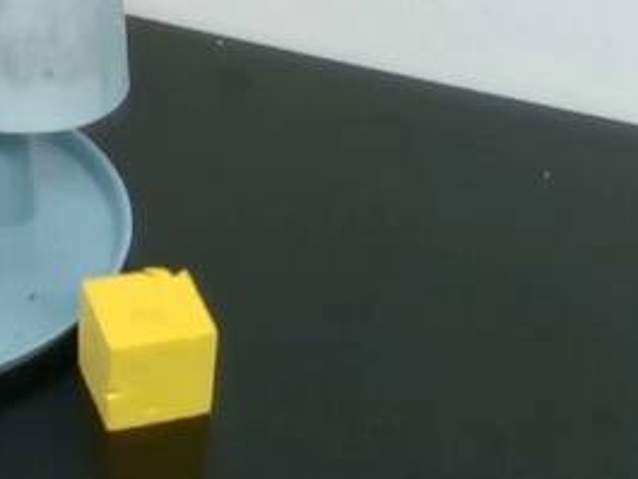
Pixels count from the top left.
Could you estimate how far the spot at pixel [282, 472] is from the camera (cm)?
46.0cm.

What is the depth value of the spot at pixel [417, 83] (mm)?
648mm.

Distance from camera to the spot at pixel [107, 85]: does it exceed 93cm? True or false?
False.

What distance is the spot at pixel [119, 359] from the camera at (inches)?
17.7in.

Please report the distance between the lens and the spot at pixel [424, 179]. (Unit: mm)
594mm.

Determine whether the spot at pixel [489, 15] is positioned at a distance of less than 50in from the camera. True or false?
True.

